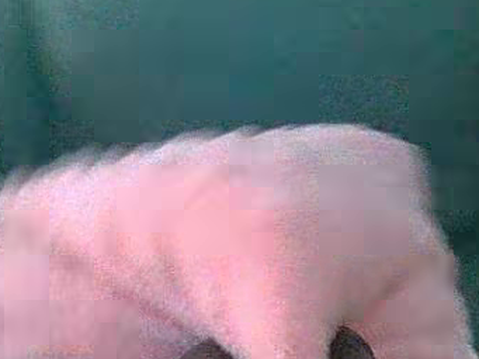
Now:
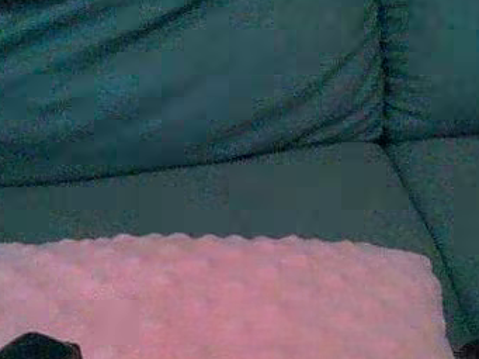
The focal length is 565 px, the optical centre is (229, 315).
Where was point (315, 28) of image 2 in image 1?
hidden
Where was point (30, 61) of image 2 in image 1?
hidden
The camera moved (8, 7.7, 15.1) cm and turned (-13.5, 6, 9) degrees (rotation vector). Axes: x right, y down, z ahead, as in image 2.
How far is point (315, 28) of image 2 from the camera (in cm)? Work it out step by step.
Same point in image 1: hidden, so can't triangulate
Depth by eye ≈ 45.3 cm
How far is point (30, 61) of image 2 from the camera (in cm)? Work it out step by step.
Same point in image 1: hidden, so can't triangulate
Depth by eye ≈ 43.3 cm
